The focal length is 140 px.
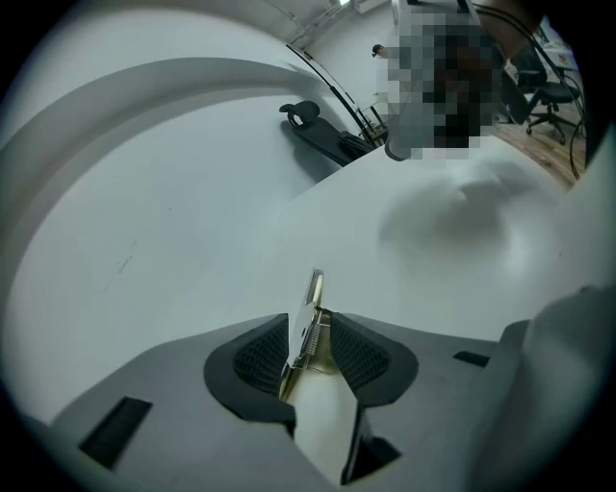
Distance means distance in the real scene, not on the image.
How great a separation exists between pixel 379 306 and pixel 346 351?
0.068m

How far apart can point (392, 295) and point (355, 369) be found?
0.083 m

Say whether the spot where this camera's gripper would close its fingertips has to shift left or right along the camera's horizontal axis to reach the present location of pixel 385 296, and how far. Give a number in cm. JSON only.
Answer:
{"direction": "right", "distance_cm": 6.8}

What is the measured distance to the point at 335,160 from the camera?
2.417 ft

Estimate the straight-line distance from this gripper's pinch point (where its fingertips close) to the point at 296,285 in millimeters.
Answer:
135

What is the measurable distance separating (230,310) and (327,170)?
3.329 ft

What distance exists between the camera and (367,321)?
7.9cm

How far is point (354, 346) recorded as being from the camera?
0.232 ft

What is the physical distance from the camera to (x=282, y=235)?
1.423ft

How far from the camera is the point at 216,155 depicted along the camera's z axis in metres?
0.417

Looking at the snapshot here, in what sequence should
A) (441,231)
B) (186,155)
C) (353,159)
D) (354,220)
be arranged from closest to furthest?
(441,231) → (354,220) → (186,155) → (353,159)

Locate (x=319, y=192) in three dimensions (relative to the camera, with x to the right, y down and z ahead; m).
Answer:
(0.033, -0.171, 0.455)

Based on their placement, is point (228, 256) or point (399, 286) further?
point (228, 256)

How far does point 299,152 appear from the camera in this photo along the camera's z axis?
785 mm

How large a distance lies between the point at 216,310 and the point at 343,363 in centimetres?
38.1

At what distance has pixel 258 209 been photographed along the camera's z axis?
505 millimetres

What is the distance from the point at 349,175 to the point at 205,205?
1.409ft

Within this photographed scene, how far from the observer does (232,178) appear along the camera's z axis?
451mm

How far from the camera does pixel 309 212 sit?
0.402 m

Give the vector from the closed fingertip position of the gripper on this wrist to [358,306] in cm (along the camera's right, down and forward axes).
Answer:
(4.5, 1.2, 3.5)

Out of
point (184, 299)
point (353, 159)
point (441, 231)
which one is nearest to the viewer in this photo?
point (441, 231)

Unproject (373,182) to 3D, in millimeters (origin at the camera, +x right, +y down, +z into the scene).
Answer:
(134, -131, 271)

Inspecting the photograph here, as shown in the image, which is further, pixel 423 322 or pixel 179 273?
pixel 179 273

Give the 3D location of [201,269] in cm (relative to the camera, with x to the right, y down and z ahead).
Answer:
(-28.4, 6.5, 33.2)

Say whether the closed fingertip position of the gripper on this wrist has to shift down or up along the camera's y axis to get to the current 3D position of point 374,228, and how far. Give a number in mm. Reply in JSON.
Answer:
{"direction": "up", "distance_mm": 78}

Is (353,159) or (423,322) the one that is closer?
(423,322)

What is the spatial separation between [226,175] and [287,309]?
481 mm
